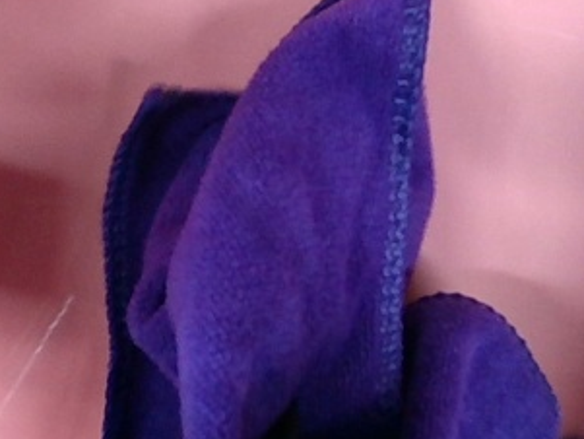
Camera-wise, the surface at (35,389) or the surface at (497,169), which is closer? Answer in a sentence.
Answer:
The surface at (497,169) is closest.
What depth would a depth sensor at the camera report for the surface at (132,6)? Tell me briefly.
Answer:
About 187mm from the camera.
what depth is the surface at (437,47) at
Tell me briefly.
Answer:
Looks like 188mm.
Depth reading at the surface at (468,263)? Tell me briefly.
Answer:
Approximately 218mm.
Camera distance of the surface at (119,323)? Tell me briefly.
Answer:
Roughly 171mm from the viewpoint.
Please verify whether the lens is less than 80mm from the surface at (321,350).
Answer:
No.
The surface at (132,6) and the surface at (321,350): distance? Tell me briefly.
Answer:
Approximately 101mm.
